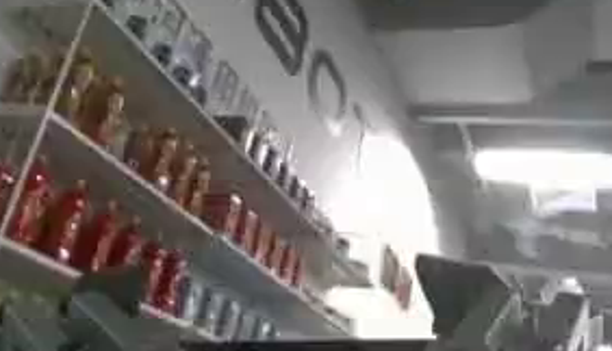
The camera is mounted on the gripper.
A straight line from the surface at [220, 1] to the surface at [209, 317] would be 1.36 m long.
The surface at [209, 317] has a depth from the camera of 3.00 m.
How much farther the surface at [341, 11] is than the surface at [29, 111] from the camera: 2.79 m.
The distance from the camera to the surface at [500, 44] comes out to 4.82 m.
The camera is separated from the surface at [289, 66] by 3.84 m.
